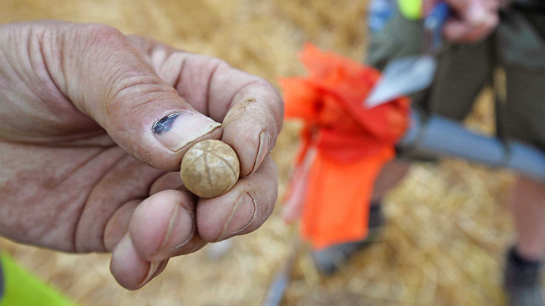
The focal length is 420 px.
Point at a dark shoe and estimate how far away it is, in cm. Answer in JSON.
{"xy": [350, 249], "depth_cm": 99.3}
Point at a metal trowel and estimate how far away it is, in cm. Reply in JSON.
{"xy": [412, 65], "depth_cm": 74.8}
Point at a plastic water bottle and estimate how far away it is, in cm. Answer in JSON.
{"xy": [381, 5], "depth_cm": 89.0}
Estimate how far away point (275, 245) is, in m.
1.03
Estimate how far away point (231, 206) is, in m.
0.38
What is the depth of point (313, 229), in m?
0.78
